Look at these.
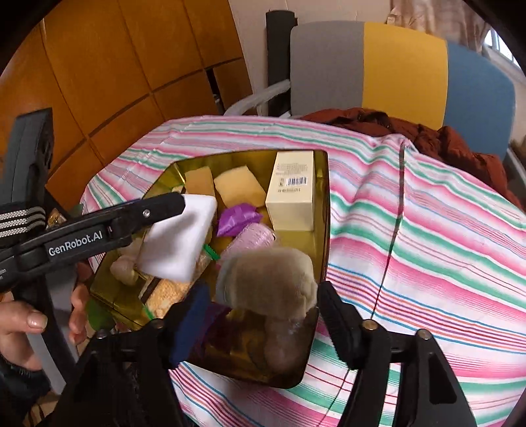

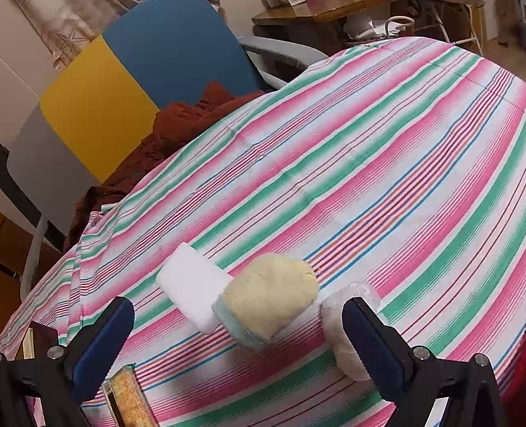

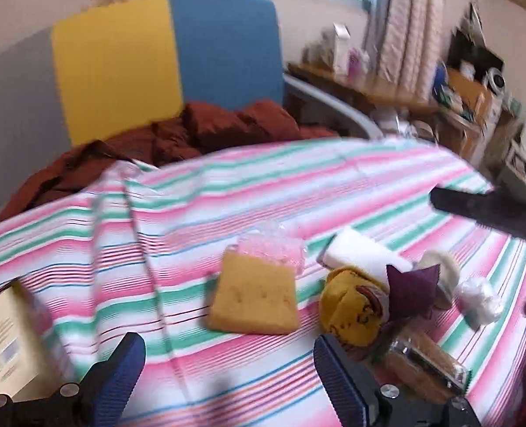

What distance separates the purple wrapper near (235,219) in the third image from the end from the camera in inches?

About 8.8 in.

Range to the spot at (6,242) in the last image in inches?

About 9.7 in.

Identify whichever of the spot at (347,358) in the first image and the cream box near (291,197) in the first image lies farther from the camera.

The cream box near (291,197) in the first image.

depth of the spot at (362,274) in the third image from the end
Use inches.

About 7.2 in.

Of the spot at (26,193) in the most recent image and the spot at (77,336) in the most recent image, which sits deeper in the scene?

The spot at (26,193) in the most recent image.

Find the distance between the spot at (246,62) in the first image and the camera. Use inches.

About 42.3 in.

